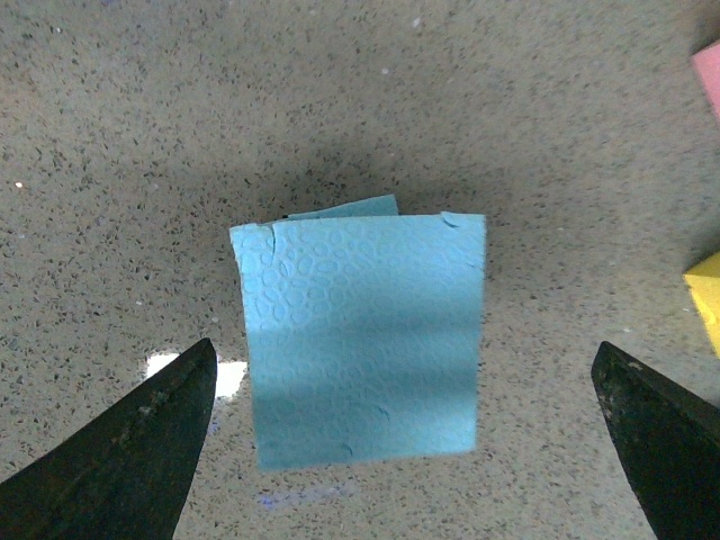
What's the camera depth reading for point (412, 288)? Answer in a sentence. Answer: The camera is 0.107 meters from point (412, 288).
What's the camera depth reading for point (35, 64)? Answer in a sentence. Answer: The camera is 0.196 meters from point (35, 64).
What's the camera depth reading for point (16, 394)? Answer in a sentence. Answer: The camera is 0.201 meters from point (16, 394).
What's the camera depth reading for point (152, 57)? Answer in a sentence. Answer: The camera is 0.204 meters from point (152, 57).
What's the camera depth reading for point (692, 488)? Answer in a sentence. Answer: The camera is 0.074 meters from point (692, 488).
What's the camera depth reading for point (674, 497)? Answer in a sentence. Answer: The camera is 0.078 meters from point (674, 497).
